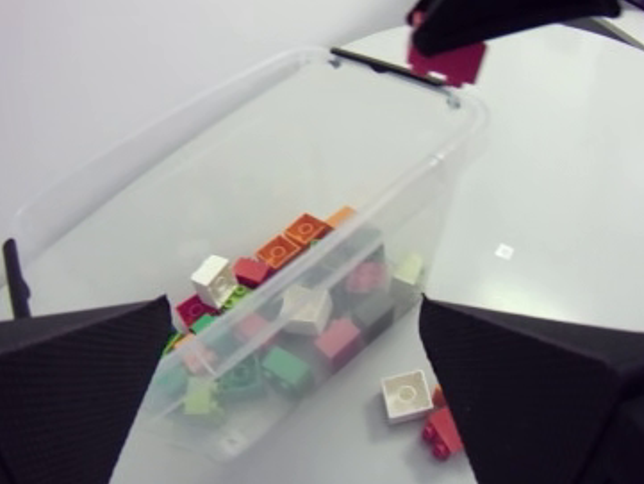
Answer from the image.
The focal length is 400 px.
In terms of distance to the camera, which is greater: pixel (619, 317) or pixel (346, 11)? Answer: pixel (346, 11)
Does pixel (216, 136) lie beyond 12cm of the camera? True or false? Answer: true
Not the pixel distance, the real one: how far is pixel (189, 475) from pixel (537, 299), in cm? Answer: 32.5cm
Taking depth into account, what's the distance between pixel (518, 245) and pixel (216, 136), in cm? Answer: 29.6cm
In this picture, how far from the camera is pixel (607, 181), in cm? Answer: 40.1cm
